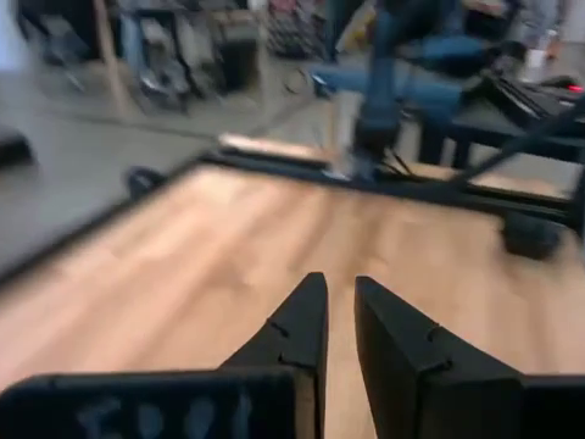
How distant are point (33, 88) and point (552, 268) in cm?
584.5

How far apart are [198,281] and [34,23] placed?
5340mm

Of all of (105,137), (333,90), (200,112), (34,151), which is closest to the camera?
(333,90)

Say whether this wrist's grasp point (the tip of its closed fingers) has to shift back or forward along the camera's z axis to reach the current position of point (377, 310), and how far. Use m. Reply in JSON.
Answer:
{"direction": "back", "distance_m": 0.027}

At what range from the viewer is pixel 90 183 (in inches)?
110.19

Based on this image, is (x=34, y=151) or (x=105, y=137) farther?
(x=105, y=137)

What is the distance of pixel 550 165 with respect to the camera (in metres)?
0.842

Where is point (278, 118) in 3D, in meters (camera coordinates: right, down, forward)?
(-0.138, -1.029, 4.060)

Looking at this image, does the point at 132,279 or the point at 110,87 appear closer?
the point at 132,279

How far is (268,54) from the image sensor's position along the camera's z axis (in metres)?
5.285

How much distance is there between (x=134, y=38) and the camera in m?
4.153

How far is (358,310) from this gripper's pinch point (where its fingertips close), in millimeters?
13

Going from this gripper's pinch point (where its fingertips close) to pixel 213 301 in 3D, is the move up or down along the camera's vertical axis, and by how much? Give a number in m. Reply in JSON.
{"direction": "down", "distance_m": 0.083}

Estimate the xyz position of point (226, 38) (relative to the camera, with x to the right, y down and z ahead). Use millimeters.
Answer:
(-732, -2010, 4417)

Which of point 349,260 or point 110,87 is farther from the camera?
point 110,87

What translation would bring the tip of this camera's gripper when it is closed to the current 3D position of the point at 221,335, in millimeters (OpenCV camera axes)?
(-95, 111, 339)

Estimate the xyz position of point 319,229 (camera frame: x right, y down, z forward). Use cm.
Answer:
(4.5, 1.7, 64.0)

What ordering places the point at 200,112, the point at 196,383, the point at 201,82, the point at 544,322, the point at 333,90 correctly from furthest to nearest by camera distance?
the point at 201,82 → the point at 200,112 → the point at 333,90 → the point at 544,322 → the point at 196,383

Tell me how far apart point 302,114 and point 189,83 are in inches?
52.84

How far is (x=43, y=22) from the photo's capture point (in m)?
4.496

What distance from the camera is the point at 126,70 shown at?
15.696ft

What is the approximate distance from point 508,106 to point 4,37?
577.2 cm

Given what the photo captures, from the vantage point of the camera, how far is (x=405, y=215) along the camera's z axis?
0.677 meters

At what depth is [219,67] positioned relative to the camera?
14.673ft

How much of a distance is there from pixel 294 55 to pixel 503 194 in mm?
5053

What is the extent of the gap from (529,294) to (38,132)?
4.200 meters

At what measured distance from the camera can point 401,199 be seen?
0.725 metres
